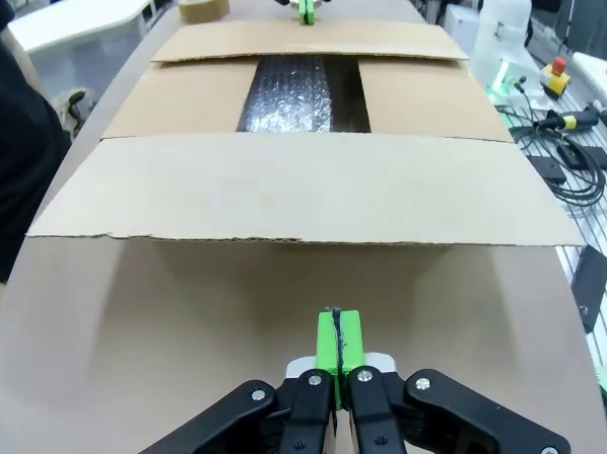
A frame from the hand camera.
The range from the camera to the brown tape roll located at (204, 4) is 64.4 cm.
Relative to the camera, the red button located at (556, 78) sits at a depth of 73.2 cm.
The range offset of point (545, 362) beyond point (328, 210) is 6.4 cm.
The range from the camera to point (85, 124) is 48.2 cm.
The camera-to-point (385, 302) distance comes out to 30.3 cm.
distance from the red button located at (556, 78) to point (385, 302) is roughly 85.2 cm
